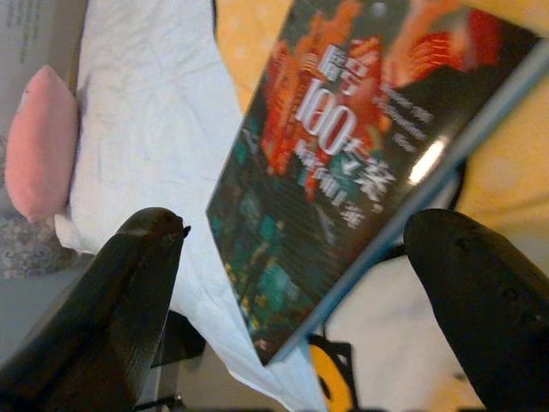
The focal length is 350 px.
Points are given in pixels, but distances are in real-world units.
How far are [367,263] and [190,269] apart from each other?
0.722 feet

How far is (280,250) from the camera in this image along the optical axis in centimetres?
18.3

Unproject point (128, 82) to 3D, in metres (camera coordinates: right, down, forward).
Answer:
(-0.260, -0.210, 0.609)

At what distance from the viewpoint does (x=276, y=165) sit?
18.7cm

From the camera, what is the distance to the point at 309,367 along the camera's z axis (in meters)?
0.190

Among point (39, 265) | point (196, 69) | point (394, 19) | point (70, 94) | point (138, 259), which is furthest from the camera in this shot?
point (39, 265)

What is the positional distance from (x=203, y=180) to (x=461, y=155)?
23.2 centimetres

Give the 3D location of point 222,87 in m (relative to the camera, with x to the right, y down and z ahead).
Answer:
(-0.045, -0.097, 0.296)

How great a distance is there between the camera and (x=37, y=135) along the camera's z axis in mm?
844

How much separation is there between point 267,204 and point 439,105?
0.342 ft

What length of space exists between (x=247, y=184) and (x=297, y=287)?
74mm

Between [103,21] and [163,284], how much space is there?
0.952 meters

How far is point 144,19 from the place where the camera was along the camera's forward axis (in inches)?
22.06

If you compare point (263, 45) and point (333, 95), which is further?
point (263, 45)

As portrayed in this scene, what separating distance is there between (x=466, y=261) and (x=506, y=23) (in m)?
0.072

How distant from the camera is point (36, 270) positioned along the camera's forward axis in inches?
42.88

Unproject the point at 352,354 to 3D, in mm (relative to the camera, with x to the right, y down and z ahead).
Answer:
(32, 64, 145)

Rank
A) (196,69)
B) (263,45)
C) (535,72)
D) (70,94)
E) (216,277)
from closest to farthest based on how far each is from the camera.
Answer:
(535,72)
(263,45)
(216,277)
(196,69)
(70,94)

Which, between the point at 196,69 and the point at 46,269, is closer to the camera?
the point at 196,69

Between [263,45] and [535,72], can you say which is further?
[263,45]

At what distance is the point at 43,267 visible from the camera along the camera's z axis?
109.3cm

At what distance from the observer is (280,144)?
0.606 feet

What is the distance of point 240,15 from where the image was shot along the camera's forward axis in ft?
0.766
